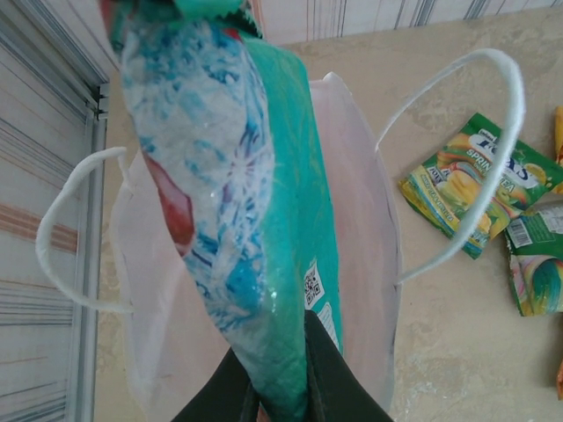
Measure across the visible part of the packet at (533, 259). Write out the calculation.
Physical size: about 13.1 cm
Opposite edges: (533, 208), (533, 315)
Size in pixels = 315 - 208 = 107 px
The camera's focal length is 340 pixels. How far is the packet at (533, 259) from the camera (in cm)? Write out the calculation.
Depth = focal length * physical size / size in pixels = 340 * 13.1 / 107 = 41.6 cm
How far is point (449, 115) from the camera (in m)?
0.493
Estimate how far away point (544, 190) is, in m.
0.424
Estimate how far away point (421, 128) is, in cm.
49.0
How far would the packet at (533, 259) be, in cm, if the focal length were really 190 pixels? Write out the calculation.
Depth = focal length * physical size / size in pixels = 190 * 13.1 / 107 = 23.3 cm
